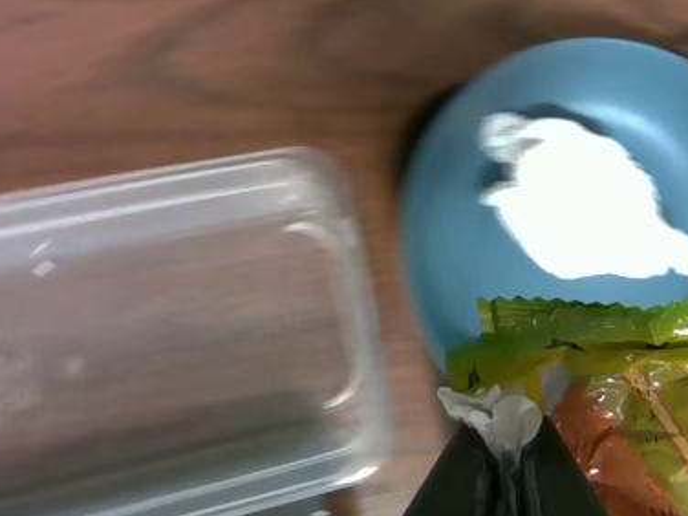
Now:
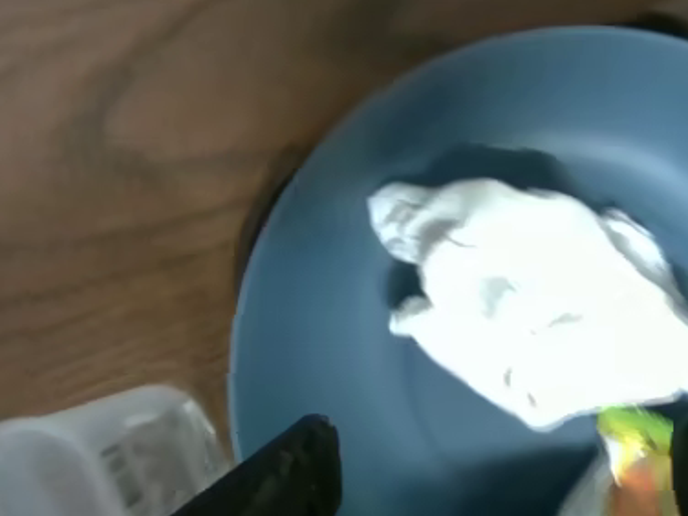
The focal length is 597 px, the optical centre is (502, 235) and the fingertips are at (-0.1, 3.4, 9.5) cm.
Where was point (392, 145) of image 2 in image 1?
[508, 91]
